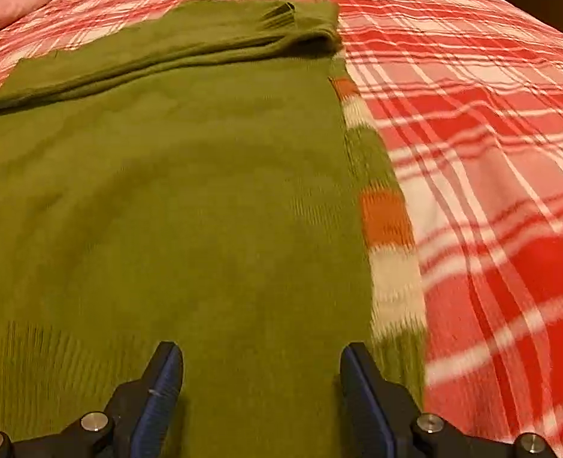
(1) Where in the image can you see the red-and-white plaid bedspread? It may not be in the frame, in which case answer "N/A".
Solution: 556,201
(2) olive-green sweater visible? Write 1 for yes and 0 for no.
Solution: 1
(3) Need depth of the spot at 366,14 from the camera. [mm]
Solution: Approx. 428 mm
(4) what depth is the spot at 290,128 at
[mm]
Solution: Approx. 221 mm
